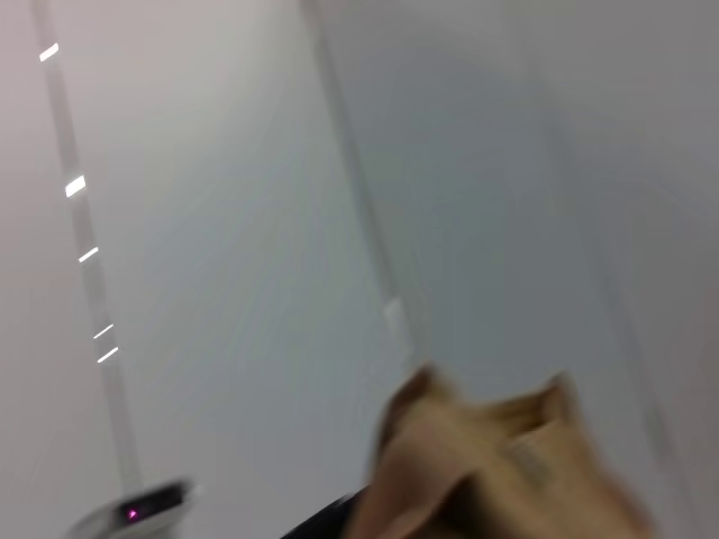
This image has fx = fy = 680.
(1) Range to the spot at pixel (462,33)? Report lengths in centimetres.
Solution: 79.9 cm
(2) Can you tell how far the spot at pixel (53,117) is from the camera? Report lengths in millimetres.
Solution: 878 mm
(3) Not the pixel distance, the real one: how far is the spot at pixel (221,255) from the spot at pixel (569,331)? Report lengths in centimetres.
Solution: 48.7 cm
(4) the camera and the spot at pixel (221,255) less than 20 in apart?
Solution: no
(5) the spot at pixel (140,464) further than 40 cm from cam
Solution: yes
